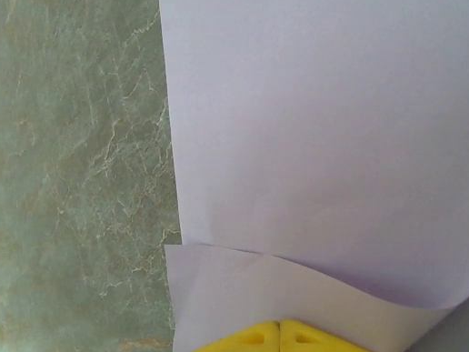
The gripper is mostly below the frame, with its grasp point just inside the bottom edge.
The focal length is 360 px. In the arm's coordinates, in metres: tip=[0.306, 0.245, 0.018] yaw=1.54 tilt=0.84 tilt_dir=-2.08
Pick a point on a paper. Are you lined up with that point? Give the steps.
Paper: pixel (345, 123)
Going straight down, the gripper lands at: (289, 335)
Offset right in the picture ≈ 0.017 m
Offset up in the picture ≈ 0.055 m
Picture right, in the arm's axes = (cos(yaw), sin(yaw)) = (cos(1.54), sin(1.54)) = (0.031, 1.000)
Picture up, in the arm's axes = (-sin(yaw), cos(yaw)) = (-1.000, 0.031)
Move = offset right * picture right + offset up * picture up = 0.017 * (0.031, 1.000) + 0.055 * (-1.000, 0.031) = (-0.054, 0.019) m
New position = tip + move = (0.306, 0.245) + (-0.054, 0.019) = (0.252, 0.264) m
Distance to move = sqrt((-0.054)^2 + 0.019^2) = 0.057 m
Lined up (within 0.02 m)? 0.057 >= 0.02, so no
